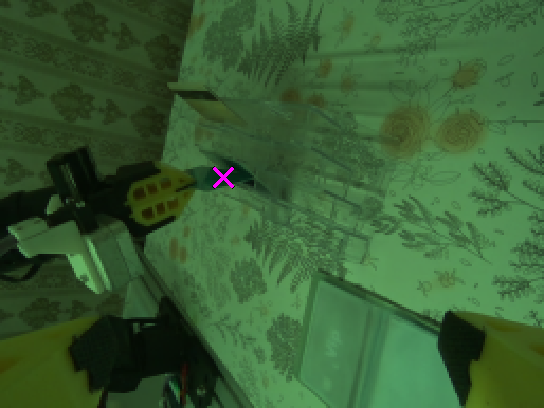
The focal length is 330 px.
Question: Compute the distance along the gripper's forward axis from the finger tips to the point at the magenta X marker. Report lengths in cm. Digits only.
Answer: 21.7

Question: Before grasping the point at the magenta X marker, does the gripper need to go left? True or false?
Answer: true

